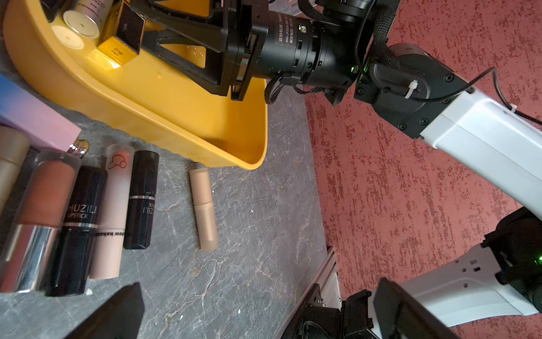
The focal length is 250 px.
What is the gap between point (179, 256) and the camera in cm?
24.9

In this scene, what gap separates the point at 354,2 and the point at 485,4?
0.66 metres

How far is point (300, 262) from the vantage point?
21.23 inches

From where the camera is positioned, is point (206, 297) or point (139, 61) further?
point (206, 297)

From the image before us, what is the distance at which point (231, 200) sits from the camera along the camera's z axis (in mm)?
340

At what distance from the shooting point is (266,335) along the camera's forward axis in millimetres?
380

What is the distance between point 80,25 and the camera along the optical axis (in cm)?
17.1

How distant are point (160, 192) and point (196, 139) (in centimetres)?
7.7

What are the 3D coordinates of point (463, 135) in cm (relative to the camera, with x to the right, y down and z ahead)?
(16.7, -2.8, 22.3)

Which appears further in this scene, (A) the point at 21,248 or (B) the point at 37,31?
(A) the point at 21,248

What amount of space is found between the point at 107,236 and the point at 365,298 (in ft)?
1.38

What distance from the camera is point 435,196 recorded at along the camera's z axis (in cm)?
68.0

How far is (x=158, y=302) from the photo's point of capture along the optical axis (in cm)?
22.2

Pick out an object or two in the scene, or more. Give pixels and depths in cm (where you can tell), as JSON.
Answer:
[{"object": "gold lipstick", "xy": [118, 47], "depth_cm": 19.0}, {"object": "storage box", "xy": [138, 105]}, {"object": "tan lipstick", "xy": [203, 208], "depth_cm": 26.4}]

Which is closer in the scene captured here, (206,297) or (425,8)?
(206,297)

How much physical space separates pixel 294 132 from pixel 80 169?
0.50 metres

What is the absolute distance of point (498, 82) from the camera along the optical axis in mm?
611

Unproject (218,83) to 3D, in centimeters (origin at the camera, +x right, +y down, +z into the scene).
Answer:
(-5.2, -7.8, 23.1)
